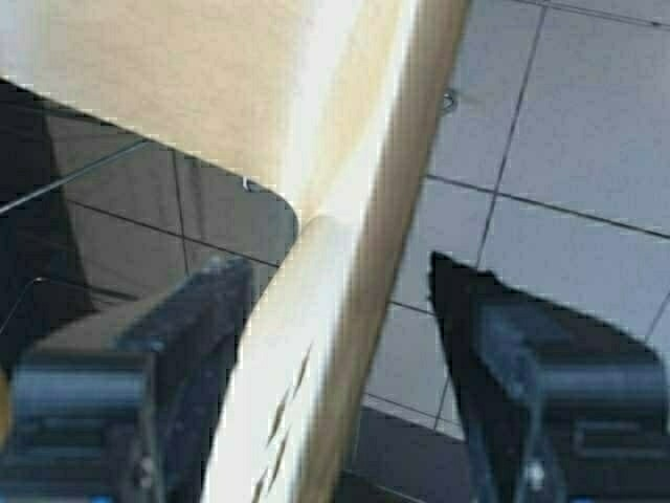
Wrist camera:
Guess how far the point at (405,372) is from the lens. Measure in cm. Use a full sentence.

The point at (405,372) appears at a camera distance of 131 centimetres.

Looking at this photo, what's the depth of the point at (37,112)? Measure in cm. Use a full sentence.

Relative to the camera, the point at (37,112) sits at a depth of 121 centimetres.

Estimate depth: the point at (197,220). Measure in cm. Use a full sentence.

By my estimate, the point at (197,220) is 125 centimetres from the camera.

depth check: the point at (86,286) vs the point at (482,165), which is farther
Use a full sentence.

Between the point at (86,286) and the point at (482,165), the one lying at greater depth is the point at (86,286).

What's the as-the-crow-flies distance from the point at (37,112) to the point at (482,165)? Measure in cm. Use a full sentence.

As the crow flies, the point at (37,112) to the point at (482,165) is 79 centimetres.

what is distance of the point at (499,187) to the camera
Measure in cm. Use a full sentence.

From the viewpoint of this photo, the point at (499,187) is 102 centimetres away.

